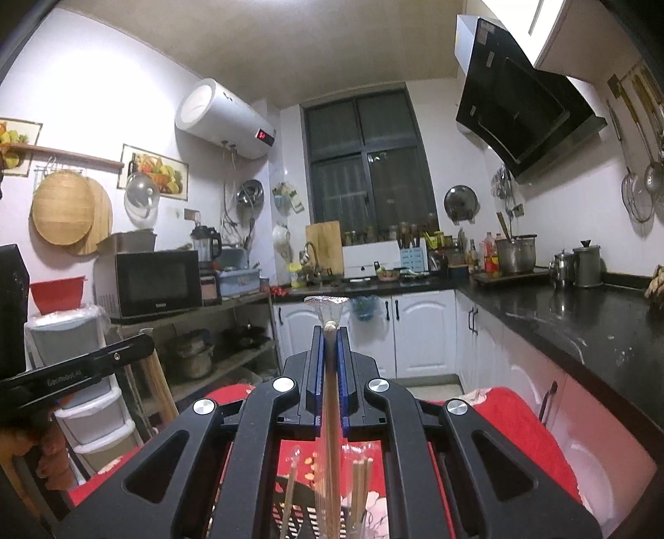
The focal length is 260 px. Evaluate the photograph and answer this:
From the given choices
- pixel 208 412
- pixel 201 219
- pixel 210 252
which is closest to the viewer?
pixel 208 412

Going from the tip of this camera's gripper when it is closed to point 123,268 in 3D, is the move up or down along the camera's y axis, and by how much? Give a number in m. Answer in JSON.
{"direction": "up", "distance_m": 0.050}

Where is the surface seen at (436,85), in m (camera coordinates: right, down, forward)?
(1.044, -1.835, 1.841)

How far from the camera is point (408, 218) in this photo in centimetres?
212.3

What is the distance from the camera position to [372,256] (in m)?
2.137

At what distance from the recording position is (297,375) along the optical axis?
88 millimetres

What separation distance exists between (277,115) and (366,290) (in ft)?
6.793

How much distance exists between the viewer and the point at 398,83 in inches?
78.54

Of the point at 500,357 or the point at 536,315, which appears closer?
the point at 536,315

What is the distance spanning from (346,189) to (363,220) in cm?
35.6

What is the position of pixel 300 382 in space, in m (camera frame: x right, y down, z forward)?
(-0.010, 0.039, 0.084)

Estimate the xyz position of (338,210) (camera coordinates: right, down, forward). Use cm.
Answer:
(8.0, -58.1, 238.0)

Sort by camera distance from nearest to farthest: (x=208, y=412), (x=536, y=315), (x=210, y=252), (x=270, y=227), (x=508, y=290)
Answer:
(x=208, y=412)
(x=536, y=315)
(x=508, y=290)
(x=210, y=252)
(x=270, y=227)

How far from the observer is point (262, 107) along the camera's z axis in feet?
6.857

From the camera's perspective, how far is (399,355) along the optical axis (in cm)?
157.2

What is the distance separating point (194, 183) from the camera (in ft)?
5.184

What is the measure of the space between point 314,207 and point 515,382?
7.301 feet

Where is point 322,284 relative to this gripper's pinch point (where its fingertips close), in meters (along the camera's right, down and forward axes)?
(-0.065, 0.065, 1.995)

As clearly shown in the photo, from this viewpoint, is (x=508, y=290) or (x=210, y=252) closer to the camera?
(x=508, y=290)

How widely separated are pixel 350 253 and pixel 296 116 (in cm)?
157.0

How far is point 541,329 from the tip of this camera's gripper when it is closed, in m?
0.535

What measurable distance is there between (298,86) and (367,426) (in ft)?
8.964

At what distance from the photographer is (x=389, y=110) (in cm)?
212.6

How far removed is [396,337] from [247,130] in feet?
5.979

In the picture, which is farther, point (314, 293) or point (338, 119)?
point (338, 119)

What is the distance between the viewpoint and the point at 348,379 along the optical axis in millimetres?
83

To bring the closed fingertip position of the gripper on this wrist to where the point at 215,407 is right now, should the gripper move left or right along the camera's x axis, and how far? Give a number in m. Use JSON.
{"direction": "left", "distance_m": 0.036}
